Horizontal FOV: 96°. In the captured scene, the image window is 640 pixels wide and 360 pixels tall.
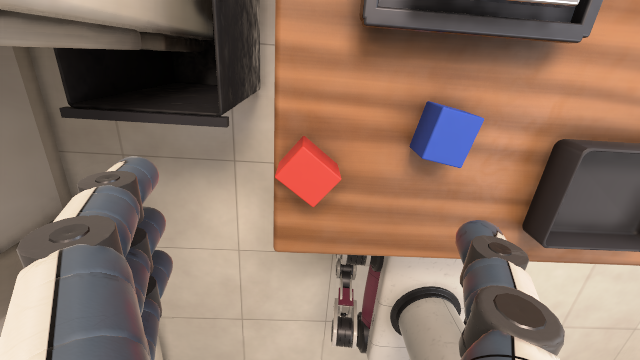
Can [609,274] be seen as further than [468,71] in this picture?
Yes

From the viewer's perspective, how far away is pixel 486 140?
0.374 meters

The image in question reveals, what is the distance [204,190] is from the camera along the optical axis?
1262mm

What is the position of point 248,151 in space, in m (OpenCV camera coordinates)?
(-0.294, -0.117, 1.199)

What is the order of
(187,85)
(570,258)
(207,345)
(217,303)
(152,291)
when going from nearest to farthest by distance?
(152,291)
(570,258)
(187,85)
(217,303)
(207,345)

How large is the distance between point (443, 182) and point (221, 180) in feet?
3.392

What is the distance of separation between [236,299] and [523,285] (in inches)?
63.38

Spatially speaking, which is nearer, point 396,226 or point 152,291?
point 152,291

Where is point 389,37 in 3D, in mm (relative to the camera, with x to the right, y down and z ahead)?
(77, -158, 324)

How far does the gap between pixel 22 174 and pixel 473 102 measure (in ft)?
4.626

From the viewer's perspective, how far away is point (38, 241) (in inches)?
2.49

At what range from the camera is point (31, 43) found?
38.0 centimetres

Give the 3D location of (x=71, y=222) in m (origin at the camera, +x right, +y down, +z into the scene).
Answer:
(-0.060, 0.010, 0.071)

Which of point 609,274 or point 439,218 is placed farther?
point 609,274

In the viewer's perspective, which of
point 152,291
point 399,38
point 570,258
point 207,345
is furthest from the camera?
point 207,345

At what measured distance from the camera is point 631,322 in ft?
5.468

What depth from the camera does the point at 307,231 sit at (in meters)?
0.420

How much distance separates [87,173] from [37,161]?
160 mm

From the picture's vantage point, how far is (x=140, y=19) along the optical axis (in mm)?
497

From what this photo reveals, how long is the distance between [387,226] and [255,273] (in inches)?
46.33

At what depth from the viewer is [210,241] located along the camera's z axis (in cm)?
136.5

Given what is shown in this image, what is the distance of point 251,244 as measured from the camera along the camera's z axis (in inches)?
54.27

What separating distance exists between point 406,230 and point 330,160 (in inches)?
6.33
